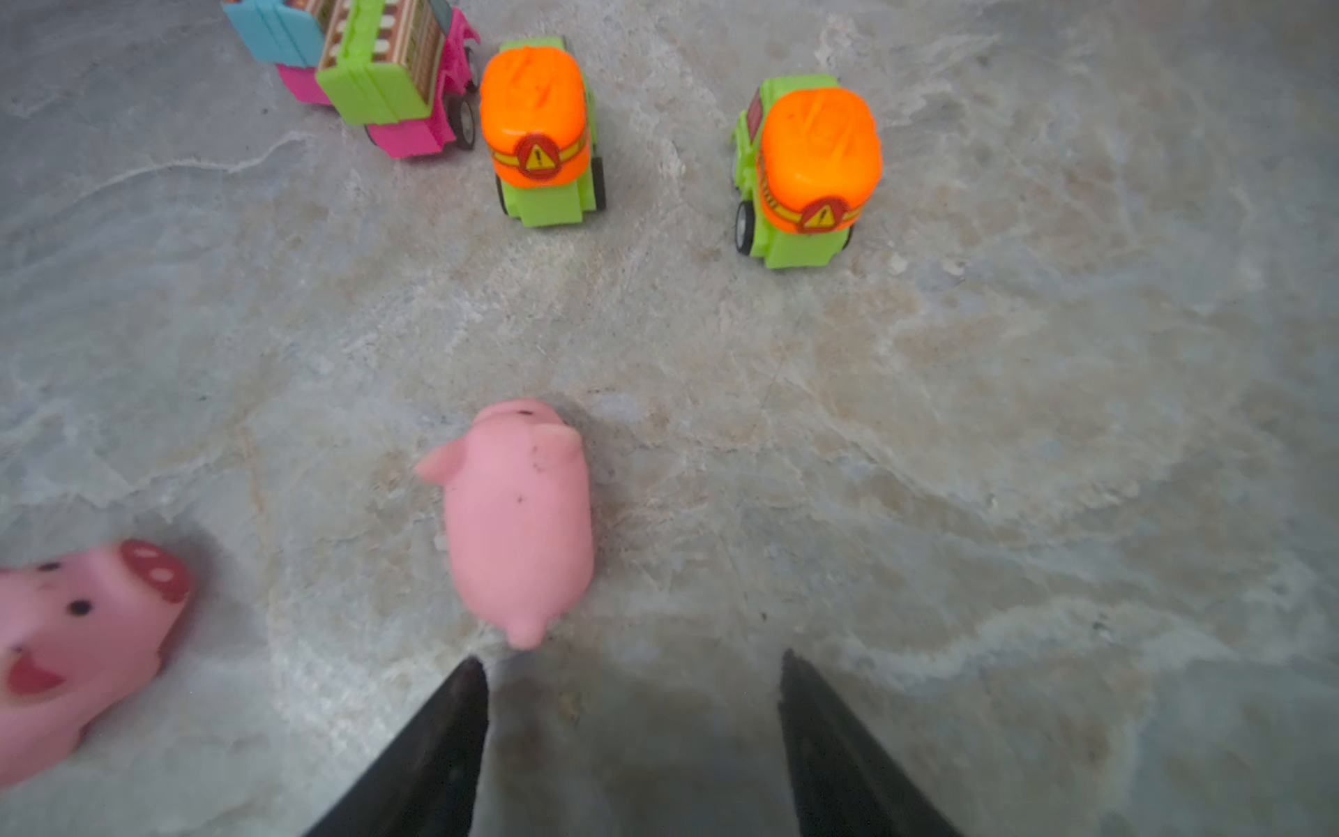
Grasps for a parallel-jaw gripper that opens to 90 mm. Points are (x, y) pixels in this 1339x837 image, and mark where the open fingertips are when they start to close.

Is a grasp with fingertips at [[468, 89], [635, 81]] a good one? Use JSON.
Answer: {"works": false, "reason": "misses"}

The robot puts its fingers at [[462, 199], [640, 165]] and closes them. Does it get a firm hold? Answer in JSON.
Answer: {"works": true}

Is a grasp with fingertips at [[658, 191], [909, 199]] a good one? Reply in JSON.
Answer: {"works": true}

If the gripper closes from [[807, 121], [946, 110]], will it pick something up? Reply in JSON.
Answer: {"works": false, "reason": "finger_hits_object"}

